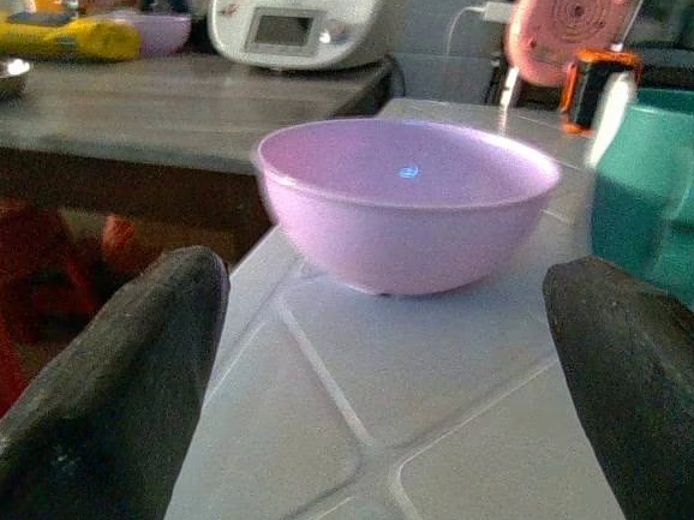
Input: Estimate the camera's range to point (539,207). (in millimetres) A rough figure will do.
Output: It's about 196 mm away.
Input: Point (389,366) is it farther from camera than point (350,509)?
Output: Yes
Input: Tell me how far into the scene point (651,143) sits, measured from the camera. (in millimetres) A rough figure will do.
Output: 204 mm from the camera.
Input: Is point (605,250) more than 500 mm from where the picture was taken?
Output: No
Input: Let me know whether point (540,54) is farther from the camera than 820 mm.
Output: No
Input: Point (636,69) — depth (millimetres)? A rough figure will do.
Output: Close to 512 mm.
